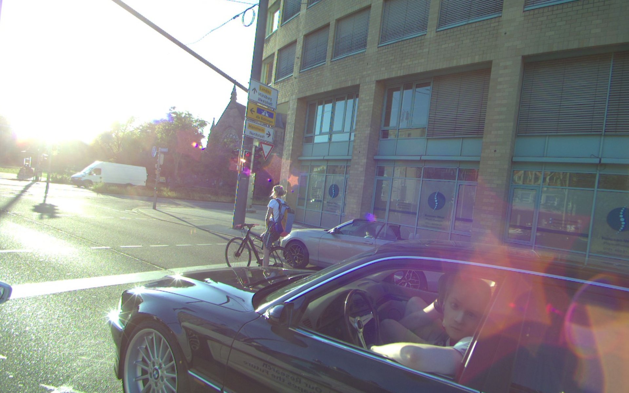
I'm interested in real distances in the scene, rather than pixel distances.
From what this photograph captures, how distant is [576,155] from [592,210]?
1.74 m

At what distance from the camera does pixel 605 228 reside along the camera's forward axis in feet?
32.2

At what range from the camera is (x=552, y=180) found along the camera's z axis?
1275 cm

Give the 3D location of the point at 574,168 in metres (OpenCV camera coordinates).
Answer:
(8.23, -1.13, 10.27)

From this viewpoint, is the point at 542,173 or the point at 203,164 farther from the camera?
the point at 203,164

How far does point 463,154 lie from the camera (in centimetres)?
1231

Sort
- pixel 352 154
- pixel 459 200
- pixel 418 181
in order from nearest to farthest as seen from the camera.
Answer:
pixel 459 200 < pixel 418 181 < pixel 352 154

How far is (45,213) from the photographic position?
11109mm

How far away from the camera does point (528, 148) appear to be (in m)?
11.0

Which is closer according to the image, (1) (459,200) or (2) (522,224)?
(2) (522,224)

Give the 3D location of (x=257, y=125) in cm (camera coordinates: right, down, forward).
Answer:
(-243, -318, 1343)

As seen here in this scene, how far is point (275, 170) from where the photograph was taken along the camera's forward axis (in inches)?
2989

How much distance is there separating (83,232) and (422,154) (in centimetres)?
1192

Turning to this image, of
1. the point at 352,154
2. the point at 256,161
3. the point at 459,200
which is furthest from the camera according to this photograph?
the point at 256,161

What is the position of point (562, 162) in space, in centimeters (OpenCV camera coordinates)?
(780, -130, 1023)

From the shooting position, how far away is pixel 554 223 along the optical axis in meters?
10.5

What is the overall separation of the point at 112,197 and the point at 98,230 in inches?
627

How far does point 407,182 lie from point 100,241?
11.0 metres

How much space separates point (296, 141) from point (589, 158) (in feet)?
42.6

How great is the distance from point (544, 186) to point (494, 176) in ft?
5.15

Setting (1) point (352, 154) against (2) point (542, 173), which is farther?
(1) point (352, 154)

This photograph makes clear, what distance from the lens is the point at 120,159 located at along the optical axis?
7531 cm

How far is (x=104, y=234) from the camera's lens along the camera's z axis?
28.1 feet
